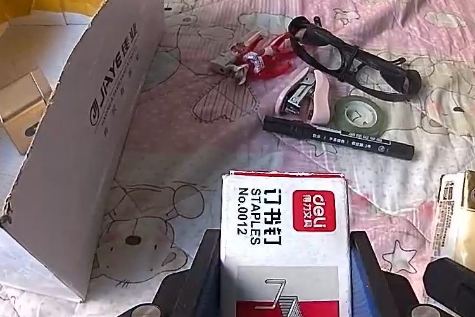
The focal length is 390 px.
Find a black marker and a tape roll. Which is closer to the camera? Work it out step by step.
Black marker: pixel (339, 139), depth ~ 33.0 cm
Tape roll: pixel (357, 113), depth ~ 36.7 cm
Comparison: 33.0 < 36.7
Closer: black marker
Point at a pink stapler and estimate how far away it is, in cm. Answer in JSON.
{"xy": [303, 96], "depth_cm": 34.6}
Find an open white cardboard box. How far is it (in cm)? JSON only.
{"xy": [83, 116], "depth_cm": 21.8}
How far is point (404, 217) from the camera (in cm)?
29.4
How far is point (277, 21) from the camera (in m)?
0.444
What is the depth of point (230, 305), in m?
0.099
